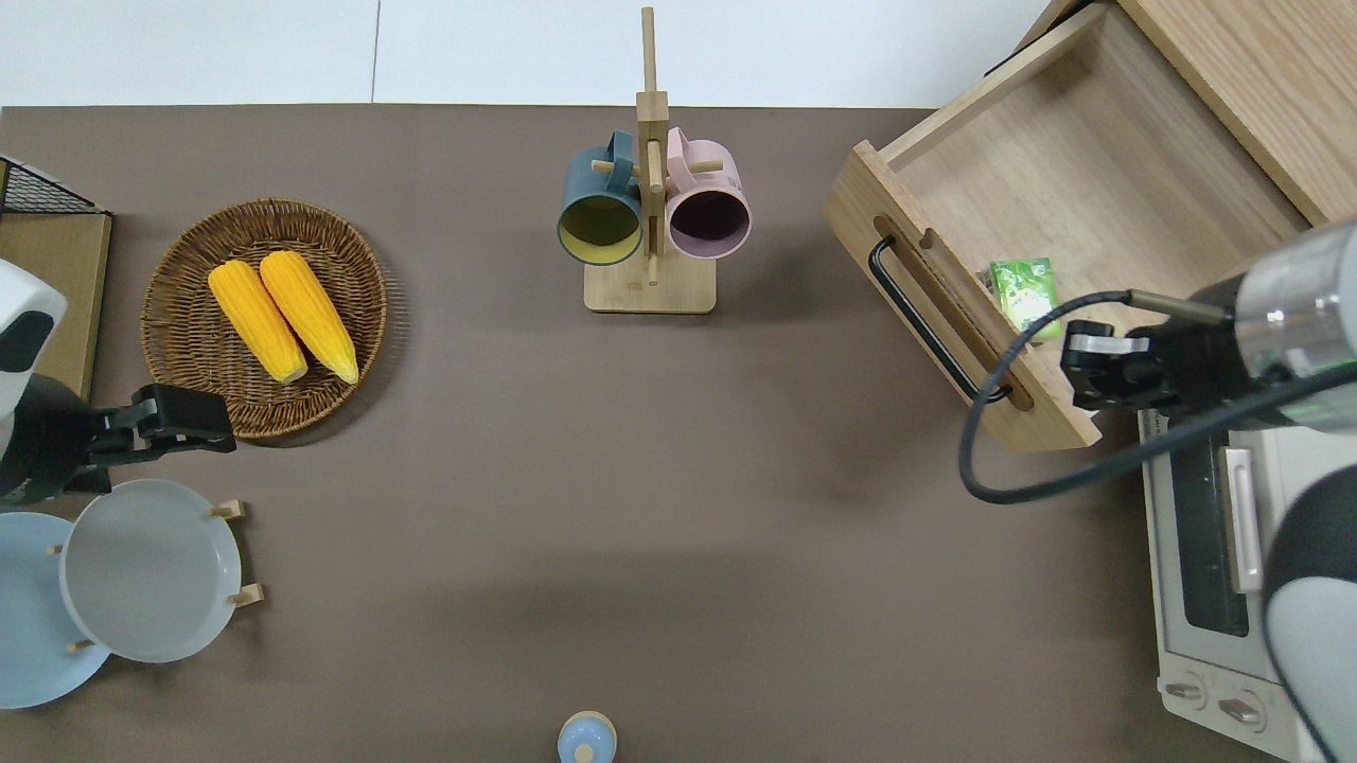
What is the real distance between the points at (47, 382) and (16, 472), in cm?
5.4
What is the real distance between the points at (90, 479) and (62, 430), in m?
0.144
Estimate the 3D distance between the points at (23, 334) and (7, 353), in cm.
1.1
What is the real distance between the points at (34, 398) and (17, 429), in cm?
2.0
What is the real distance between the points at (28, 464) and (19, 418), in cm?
2.5
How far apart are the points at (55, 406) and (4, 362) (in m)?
0.056
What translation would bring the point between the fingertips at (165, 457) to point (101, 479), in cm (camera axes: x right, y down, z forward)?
-3.9, 1.5, -0.9
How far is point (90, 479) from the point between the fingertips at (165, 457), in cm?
4.5
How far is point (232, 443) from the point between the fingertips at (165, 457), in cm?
4.8
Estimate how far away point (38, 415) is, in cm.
37.6
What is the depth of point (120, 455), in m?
0.439
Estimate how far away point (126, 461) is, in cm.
44.7
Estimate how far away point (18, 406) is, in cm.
36.7
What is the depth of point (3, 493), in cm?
37.1
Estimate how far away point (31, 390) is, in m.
0.378
